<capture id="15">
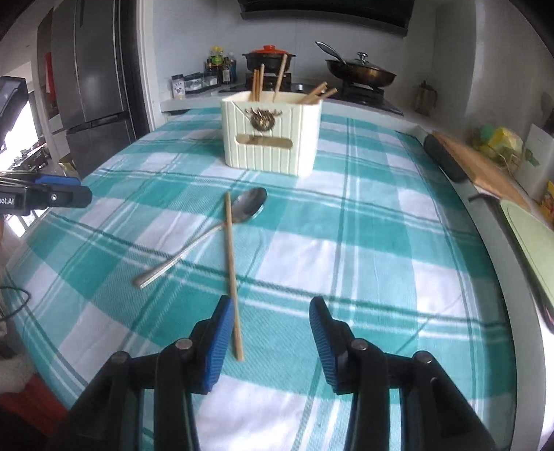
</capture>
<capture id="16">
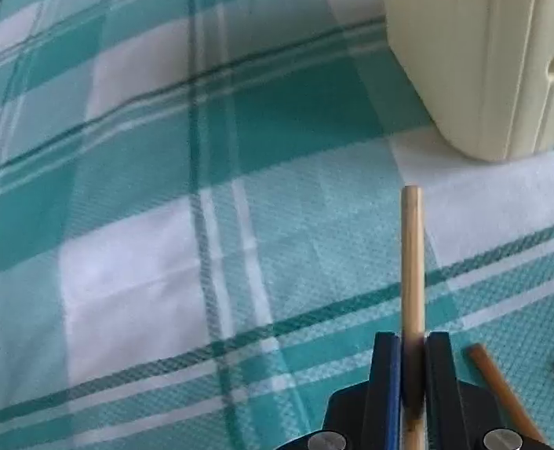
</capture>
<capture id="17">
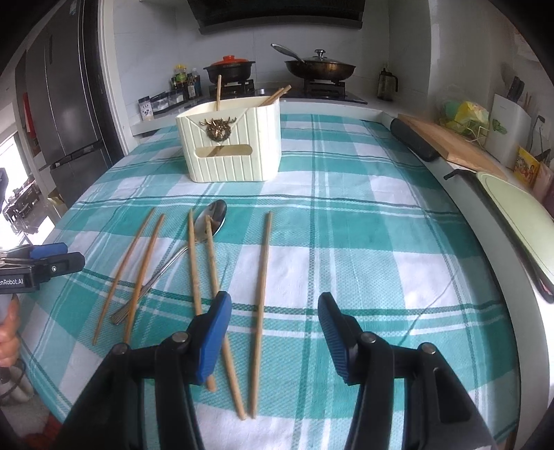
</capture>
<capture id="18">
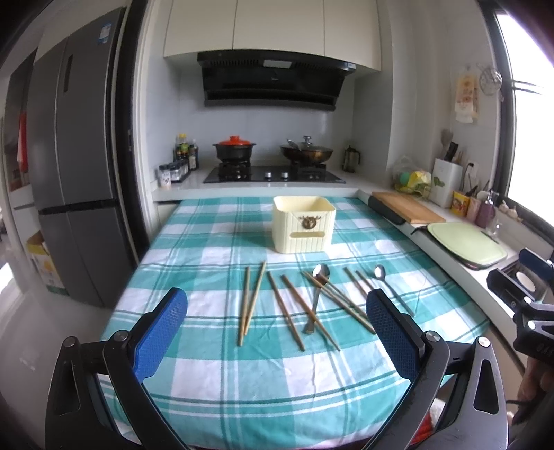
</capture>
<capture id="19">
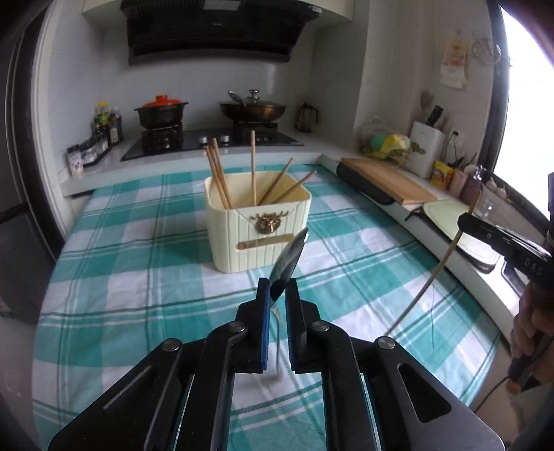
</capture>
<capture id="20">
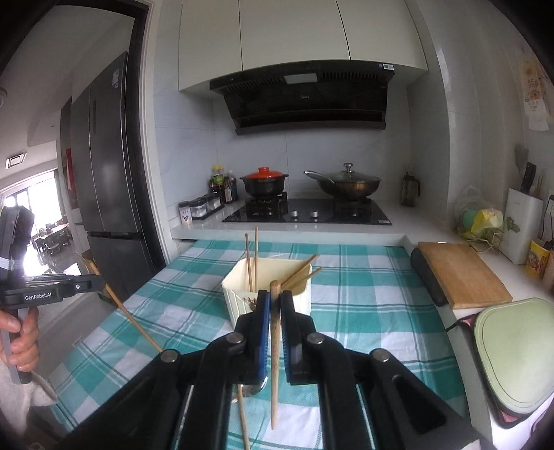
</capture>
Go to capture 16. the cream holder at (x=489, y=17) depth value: 5.8 inches
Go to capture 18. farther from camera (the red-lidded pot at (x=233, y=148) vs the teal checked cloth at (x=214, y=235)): the red-lidded pot
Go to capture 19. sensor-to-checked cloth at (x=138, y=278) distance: 12.3 inches
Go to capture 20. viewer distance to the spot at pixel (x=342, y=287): 21.5 inches
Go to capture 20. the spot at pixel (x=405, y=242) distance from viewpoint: 26.5 inches
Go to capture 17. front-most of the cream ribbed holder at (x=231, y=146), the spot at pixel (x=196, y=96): the cream ribbed holder at (x=231, y=146)
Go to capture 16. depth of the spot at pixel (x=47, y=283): 9.5 inches
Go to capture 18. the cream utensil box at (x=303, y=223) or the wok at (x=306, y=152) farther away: the wok
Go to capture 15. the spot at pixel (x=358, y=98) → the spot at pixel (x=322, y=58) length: 17.6 inches
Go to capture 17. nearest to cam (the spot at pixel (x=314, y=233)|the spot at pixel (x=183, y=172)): the spot at pixel (x=314, y=233)
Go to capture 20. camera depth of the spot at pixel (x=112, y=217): 39.6 inches
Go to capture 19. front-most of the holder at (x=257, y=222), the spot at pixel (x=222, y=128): the holder at (x=257, y=222)
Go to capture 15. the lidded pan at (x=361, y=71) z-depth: 27.3 inches
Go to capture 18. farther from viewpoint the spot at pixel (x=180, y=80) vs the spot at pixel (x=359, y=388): the spot at pixel (x=180, y=80)
